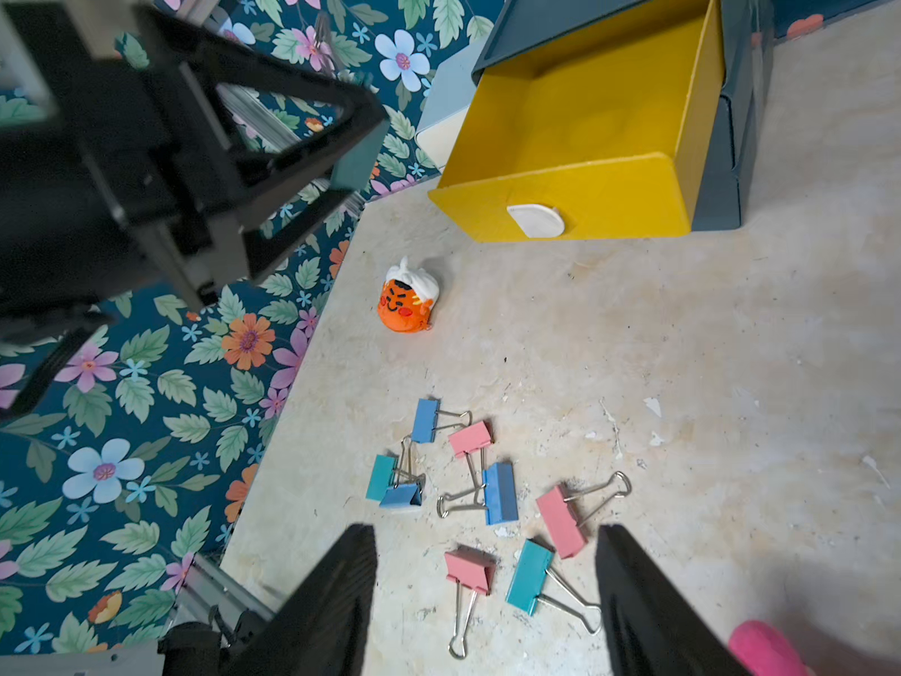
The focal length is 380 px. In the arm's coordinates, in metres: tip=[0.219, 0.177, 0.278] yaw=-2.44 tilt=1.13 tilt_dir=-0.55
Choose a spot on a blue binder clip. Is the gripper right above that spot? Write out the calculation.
Blue binder clip: at (501, 501)
Going straight down, the gripper lands at: (682, 576)
Gap right in the image ≈ -0.143 m
Gap up in the image ≈ 0.060 m
Image right, in the arm's axes = (cos(yaw), sin(yaw)) = (cos(-2.44), sin(-2.44)) = (-0.764, -0.645)
Image up, in the arm's axes = (-sin(yaw), cos(yaw)) = (0.645, -0.764)
Move = gap right * image right + gap up * image up = -0.143 * (-0.764, -0.645) + 0.060 * (0.645, -0.764) = (0.148, 0.046) m
Target = tip + move = (0.219, 0.177) + (0.148, 0.046) = (0.367, 0.223) m
Distance to move = sqrt(0.148^2 + 0.046^2) = 0.155 m
Lined up (within 0.02 m)? 0.155 >= 0.02, so no
